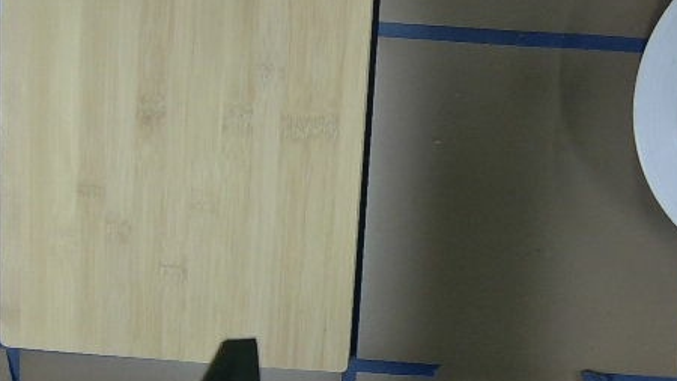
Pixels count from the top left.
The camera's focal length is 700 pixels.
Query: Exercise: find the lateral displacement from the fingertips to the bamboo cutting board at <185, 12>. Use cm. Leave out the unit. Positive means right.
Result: -16.0
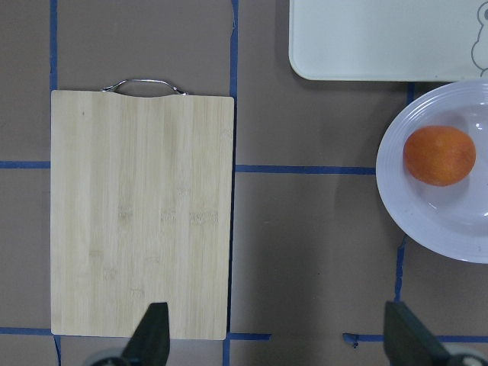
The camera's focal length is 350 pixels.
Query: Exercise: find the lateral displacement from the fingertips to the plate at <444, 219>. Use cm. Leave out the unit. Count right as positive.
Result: 25.9
